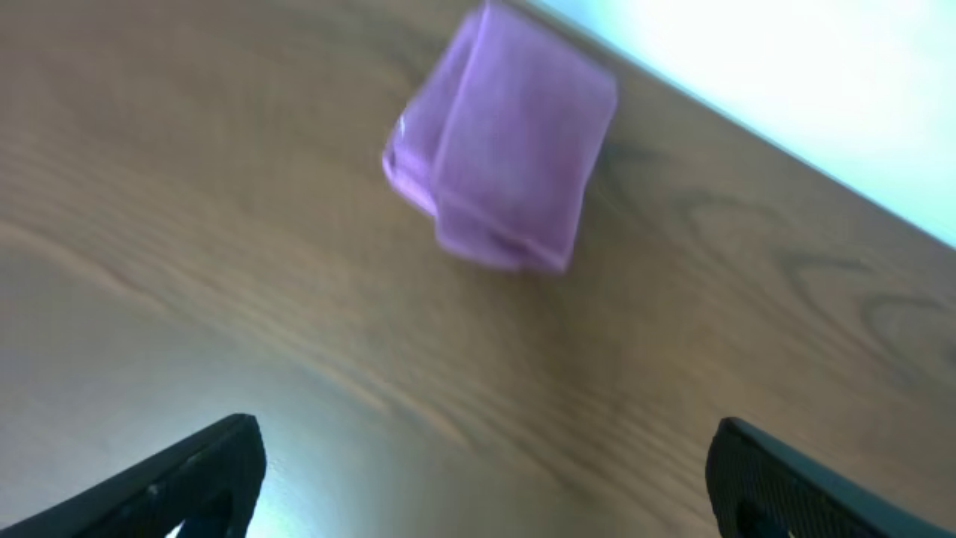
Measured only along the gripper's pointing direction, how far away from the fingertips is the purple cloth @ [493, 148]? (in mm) 242
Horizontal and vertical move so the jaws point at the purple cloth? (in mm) 8 to the right / 5 up
